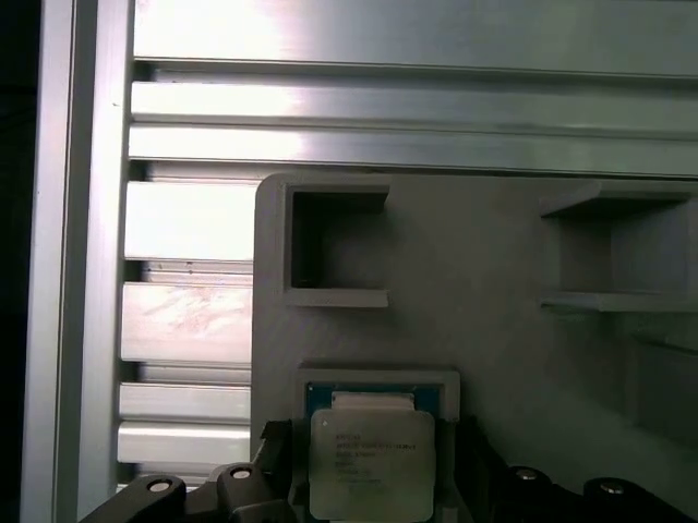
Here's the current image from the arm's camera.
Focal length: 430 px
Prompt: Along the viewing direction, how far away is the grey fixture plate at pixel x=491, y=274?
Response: 16.2 centimetres

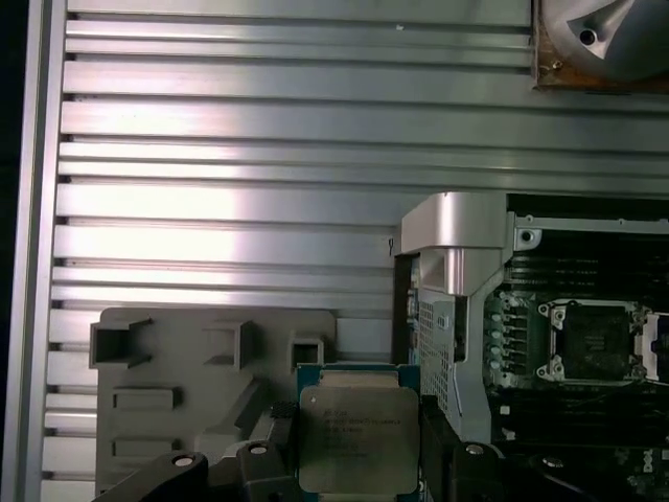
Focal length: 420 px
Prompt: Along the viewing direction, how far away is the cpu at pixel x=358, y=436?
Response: 14.8 centimetres

